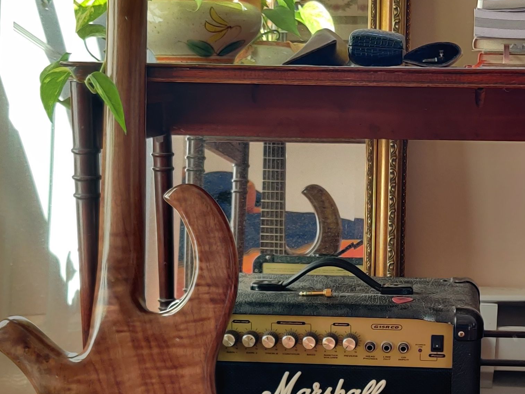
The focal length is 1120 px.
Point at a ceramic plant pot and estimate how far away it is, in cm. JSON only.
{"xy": [202, 26], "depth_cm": 138.6}
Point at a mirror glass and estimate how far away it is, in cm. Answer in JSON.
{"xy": [39, 32], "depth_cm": 179.4}
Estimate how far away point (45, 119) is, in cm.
181.9
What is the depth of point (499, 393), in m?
1.871
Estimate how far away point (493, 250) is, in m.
1.888
